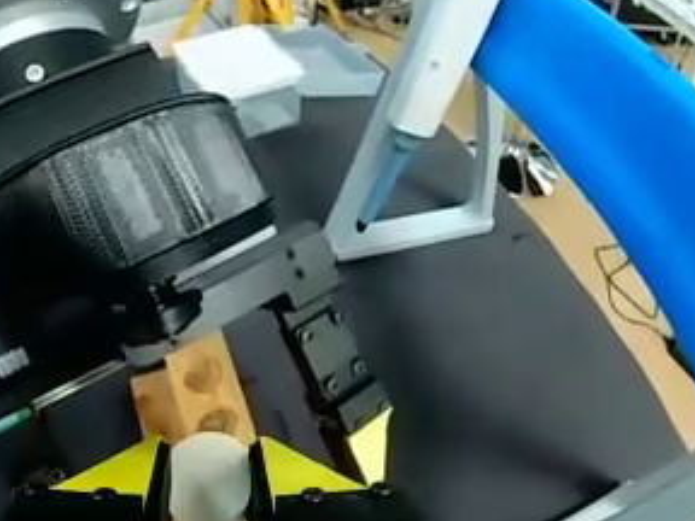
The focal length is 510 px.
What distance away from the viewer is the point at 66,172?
0.230 ft

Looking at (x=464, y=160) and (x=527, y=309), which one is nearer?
(x=527, y=309)

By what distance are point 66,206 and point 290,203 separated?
39.3 cm

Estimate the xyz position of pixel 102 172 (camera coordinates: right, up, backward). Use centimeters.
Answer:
(-3.8, 1.4, -7.2)

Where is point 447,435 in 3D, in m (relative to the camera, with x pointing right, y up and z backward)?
(0.075, -0.121, -0.341)

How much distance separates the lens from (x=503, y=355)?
15.19 inches

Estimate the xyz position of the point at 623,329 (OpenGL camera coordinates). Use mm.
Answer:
(862, -201, -1387)

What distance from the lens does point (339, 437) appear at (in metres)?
0.179

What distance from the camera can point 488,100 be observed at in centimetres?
33.8

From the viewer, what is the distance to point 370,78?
21.72 inches

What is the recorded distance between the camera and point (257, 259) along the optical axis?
149 millimetres

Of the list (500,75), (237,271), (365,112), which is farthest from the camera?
(365,112)

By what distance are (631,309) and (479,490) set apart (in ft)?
4.542

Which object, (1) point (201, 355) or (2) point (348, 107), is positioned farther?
(2) point (348, 107)

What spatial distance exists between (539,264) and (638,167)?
28.0 cm

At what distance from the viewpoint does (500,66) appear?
0.787 ft

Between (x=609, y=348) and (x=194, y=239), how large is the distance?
41.8 cm

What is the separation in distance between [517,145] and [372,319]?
1538 millimetres

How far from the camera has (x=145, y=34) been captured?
1.677 m

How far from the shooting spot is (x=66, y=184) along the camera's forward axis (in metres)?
0.070

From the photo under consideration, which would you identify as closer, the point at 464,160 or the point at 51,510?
the point at 51,510

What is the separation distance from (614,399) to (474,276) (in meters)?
0.164

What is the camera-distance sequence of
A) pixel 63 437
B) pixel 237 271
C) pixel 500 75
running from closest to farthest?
pixel 237 271, pixel 500 75, pixel 63 437
